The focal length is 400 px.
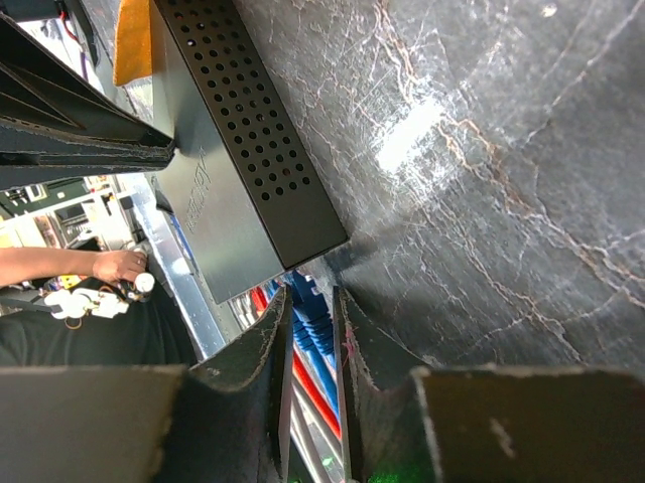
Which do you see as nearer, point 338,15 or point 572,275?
point 572,275

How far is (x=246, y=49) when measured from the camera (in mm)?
131

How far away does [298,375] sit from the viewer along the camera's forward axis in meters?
0.206

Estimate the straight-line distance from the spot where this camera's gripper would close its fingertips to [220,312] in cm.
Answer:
29.3

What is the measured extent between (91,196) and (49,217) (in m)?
0.410

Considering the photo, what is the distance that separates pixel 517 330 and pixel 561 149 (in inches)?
1.61

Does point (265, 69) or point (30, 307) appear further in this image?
point (30, 307)

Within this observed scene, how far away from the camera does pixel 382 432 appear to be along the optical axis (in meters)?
0.053

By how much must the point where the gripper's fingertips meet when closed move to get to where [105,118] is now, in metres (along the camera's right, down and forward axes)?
(-0.088, -0.073, 0.014)

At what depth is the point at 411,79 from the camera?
8.2cm

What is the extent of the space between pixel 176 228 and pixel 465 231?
0.403 meters

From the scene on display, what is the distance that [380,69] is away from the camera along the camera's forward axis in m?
0.088

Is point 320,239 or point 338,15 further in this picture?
point 320,239

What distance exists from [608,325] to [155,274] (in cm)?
106.8

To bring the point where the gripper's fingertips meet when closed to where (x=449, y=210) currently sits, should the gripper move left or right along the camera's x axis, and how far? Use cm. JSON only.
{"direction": "right", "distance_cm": 3.1}

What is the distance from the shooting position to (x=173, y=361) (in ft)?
3.254

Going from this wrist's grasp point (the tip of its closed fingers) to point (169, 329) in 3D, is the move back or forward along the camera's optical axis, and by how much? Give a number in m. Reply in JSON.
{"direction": "forward", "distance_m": 0.846}

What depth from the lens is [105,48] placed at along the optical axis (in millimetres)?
401

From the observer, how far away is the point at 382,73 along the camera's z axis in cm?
8.8

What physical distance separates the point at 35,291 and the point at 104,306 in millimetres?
146

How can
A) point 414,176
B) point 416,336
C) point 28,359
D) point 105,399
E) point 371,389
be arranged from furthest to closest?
point 28,359
point 416,336
point 414,176
point 371,389
point 105,399

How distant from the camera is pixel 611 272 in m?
0.063

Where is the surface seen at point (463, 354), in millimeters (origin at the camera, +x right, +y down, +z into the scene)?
(38, 30, 104)

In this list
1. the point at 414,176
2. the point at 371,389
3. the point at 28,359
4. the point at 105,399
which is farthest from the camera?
the point at 28,359

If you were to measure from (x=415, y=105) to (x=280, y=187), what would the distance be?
5.5cm

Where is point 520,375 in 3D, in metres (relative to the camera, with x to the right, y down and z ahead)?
(0.017, 0.012, 0.034)

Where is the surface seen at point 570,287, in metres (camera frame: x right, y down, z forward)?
(0.045, 0.008, 0.070)
